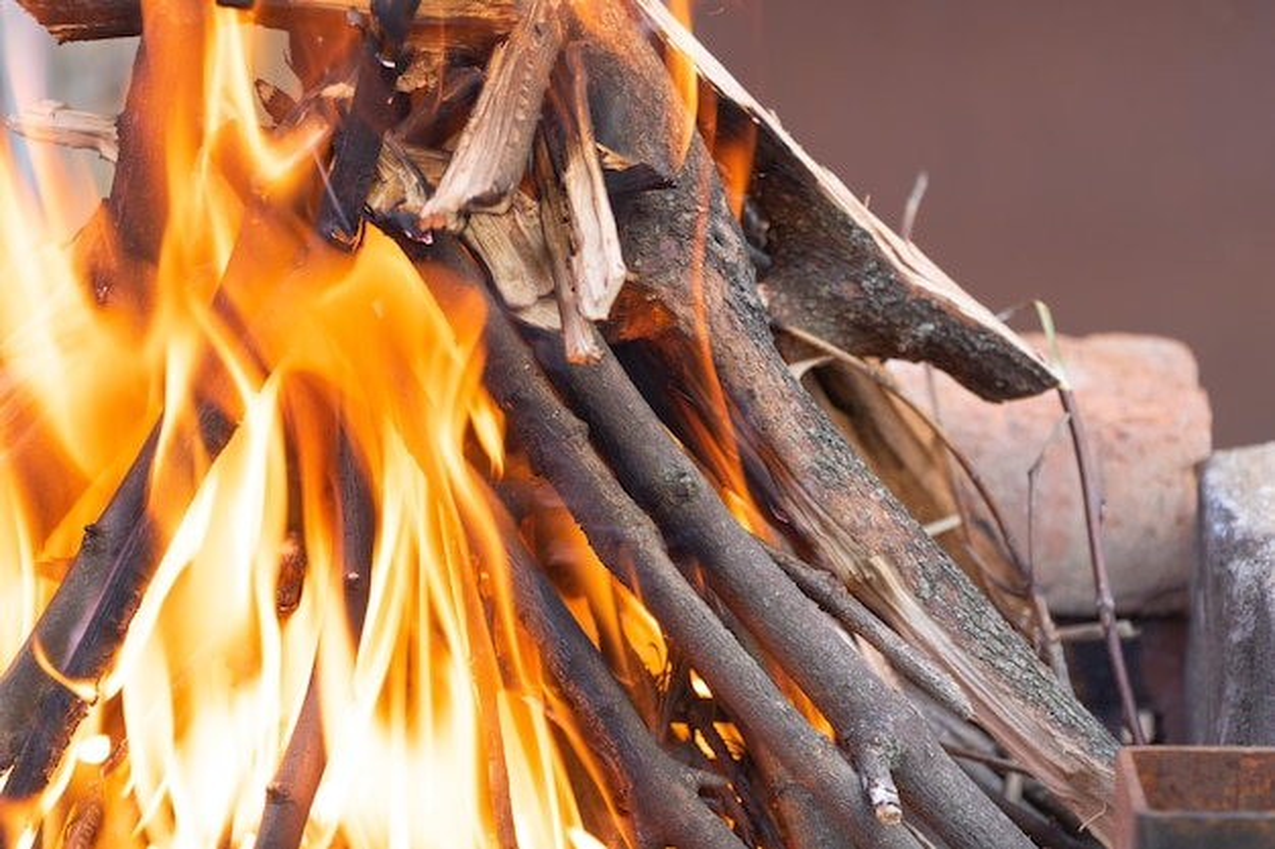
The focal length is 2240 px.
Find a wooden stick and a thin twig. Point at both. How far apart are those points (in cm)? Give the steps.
Wooden stick: pixel (583, 190), depth ≈ 71.7 cm
Thin twig: pixel (1094, 534), depth ≈ 99.0 cm
Difference in the image plane ≈ 25.1 cm
Depth difference = 99.0 - 71.7 = 27.3 cm
Distance = √(difference in the image plane² + depth difference²) = √(25.1² + 27.3²) = 37.1 cm
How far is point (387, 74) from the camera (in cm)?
71.8
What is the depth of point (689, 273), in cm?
76.9
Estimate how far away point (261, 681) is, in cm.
78.0
